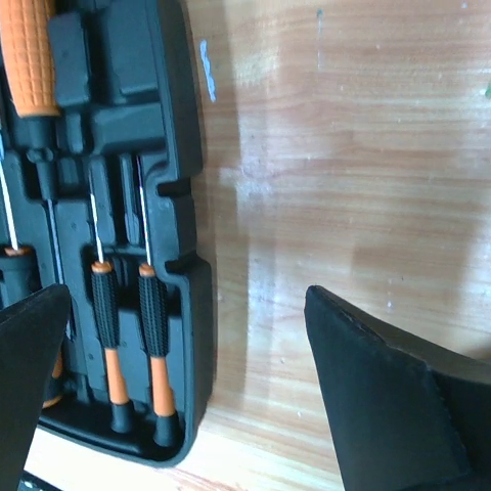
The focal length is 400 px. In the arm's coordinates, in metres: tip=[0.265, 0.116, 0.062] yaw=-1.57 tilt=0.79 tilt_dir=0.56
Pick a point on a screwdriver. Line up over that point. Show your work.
Screwdriver: at (151, 288)
Spot straight below the gripper: (237, 264)
Error right in the image ≈ -0.031 m
Error up in the image ≈ -0.009 m
Image right, in the arm's axes = (cos(yaw), sin(yaw)) = (cos(-1.57), sin(-1.57)) = (0.001, -1.000)
Image up, in the arm's axes = (-sin(yaw), cos(yaw)) = (1.000, 0.001)
Move = error right * image right + error up * image up = -0.031 * (0.001, -1.000) + (-0.009) * (1.000, 0.001) = (-0.009, 0.031) m
New position = tip + move = (0.265, 0.116) + (-0.009, 0.031) = (0.256, 0.147) m
Distance to move = sqrt((-0.009)^2 + 0.031^2) = 0.032 m
Lined up before the move (within 0.02 m)? 0.032 >= 0.02, so no
